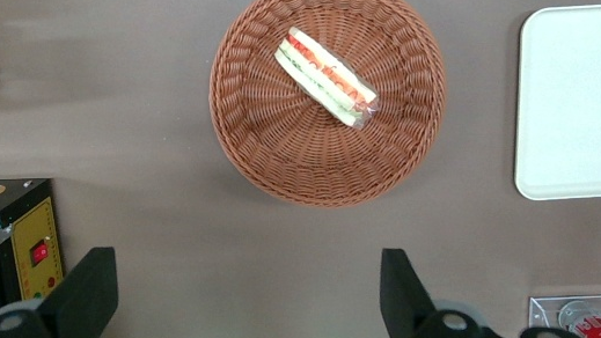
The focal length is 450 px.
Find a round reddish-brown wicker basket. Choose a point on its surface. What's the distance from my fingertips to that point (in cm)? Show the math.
Where the fingertips would meet: at (252, 255), depth ~ 16.3 cm
Round reddish-brown wicker basket: at (258, 132), depth ~ 61.2 cm
Ahead = object depth - fingertip depth = 61.2 - 16.3 = 44.9 cm
Right of the fingertips ~ -2.4 cm
Down from the fingertips ~ -2.4 cm
Straight-line distance = sqrt(ahead**2 + right**2 + down**2) = sqrt(44.9**2 + (-2.4)**2 + (-2.4)**2) = 45.0 cm
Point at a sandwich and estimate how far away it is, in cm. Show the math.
Position in the image: (325, 78)
Opposite edges: (310, 95), (340, 61)
Apparent size = sqrt((340 - 310)**2 + (95 - 61)**2) = 45 px
Real size ~ 5.2 cm
Depth = focal length * real size / apparent size = 450 * 5.2 / 45 = 52.0 cm
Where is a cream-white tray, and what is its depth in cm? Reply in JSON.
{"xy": [589, 100], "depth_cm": 60.7}
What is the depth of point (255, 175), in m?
0.587
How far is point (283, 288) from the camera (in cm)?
67.4
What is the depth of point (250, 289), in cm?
67.6
